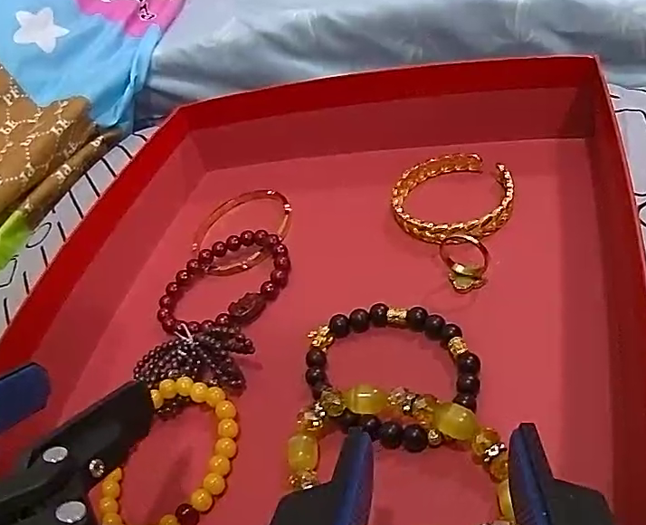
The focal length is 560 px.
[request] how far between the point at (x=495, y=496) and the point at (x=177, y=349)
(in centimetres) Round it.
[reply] Somewhere around 14 centimetres.
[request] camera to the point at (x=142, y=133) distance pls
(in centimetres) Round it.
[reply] About 46 centimetres.
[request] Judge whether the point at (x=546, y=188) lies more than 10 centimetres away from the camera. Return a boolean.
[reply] true
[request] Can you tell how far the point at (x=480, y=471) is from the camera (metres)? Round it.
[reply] 0.16 metres.
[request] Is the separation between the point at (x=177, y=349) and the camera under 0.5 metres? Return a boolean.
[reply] true
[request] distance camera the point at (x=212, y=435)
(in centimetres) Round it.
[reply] Maybe 20 centimetres.
